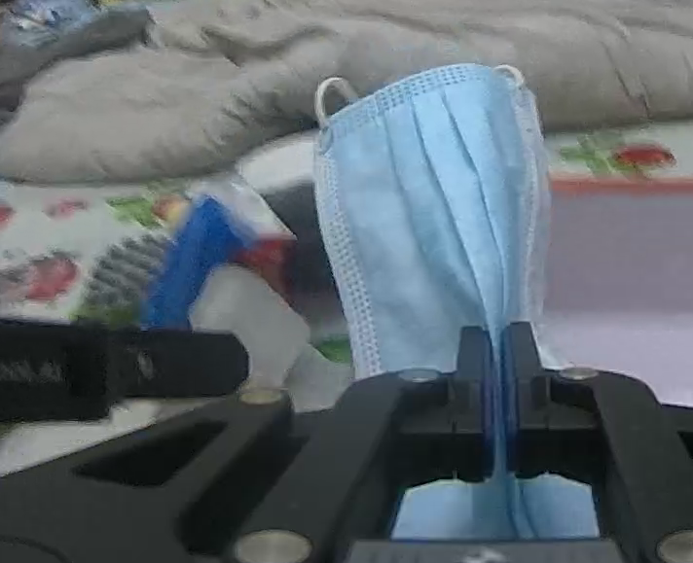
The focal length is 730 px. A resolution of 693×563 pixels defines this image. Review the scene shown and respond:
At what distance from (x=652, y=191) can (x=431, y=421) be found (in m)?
0.412

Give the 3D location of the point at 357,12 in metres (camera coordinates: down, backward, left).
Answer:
(-0.365, -0.940, -0.008)

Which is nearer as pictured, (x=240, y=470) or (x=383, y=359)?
(x=240, y=470)

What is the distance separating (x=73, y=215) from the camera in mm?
775

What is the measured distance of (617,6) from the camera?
877 millimetres

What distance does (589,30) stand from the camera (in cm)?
77.8

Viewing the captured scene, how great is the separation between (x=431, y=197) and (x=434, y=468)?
107 millimetres

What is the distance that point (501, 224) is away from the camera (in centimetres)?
18.2

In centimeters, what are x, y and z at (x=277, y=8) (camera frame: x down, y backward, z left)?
(-41.9, -106.9, 11.7)

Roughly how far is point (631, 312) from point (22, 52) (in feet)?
3.868

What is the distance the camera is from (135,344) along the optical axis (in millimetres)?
143

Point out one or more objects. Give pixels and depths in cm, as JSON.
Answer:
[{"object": "blue face mask", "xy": [437, 192], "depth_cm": 19.8}]

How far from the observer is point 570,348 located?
50.5 cm

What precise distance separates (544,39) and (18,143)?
684 mm

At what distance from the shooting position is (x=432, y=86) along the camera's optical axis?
22.1 cm

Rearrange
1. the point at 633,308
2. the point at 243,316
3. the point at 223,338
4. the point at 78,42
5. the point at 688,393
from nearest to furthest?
the point at 223,338 → the point at 243,316 → the point at 688,393 → the point at 633,308 → the point at 78,42

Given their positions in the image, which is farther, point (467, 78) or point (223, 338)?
point (467, 78)

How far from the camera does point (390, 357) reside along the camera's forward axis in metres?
0.194
